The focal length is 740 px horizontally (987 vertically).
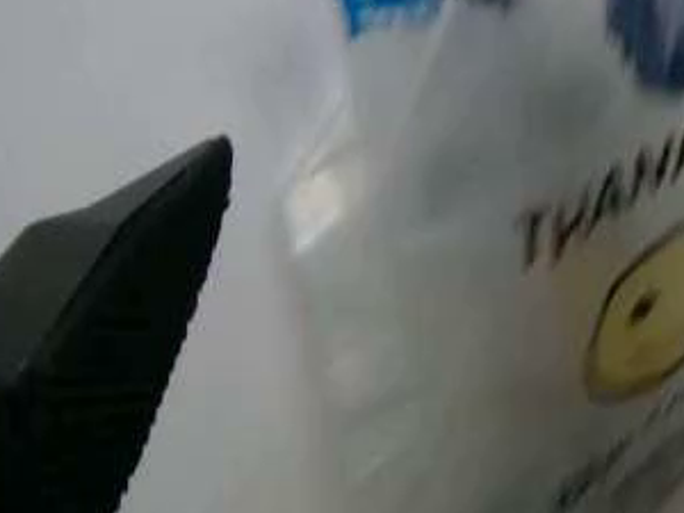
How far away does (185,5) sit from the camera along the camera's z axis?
1.138 ft

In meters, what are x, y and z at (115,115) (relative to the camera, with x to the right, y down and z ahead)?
(-0.096, -0.047, 0.338)

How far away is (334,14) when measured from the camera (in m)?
0.377

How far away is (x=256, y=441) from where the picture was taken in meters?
0.374

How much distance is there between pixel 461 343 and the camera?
0.385 m

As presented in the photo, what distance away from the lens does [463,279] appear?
37.8cm

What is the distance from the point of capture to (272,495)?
14.92 inches

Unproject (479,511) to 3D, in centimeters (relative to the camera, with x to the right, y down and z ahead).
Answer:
(7.6, 10.3, 40.4)

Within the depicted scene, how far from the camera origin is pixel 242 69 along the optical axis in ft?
1.181

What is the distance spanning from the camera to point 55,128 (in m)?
0.328

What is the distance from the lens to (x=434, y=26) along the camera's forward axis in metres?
0.381

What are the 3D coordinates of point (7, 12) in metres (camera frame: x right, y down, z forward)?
(-0.132, -0.075, 0.317)
